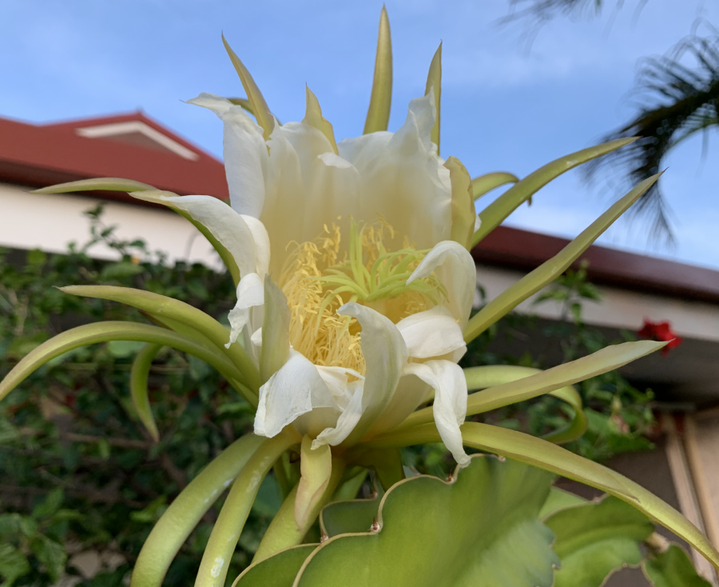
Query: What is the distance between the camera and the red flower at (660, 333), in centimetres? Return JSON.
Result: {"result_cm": 134.2}
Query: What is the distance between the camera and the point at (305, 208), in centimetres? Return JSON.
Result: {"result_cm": 48.5}
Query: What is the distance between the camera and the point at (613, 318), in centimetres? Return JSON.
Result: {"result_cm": 150.6}
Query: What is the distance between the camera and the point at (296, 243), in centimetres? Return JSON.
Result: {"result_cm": 49.2}
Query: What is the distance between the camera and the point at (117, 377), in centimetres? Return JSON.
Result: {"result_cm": 95.1}
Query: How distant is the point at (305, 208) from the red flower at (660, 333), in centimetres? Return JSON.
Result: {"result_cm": 108.7}
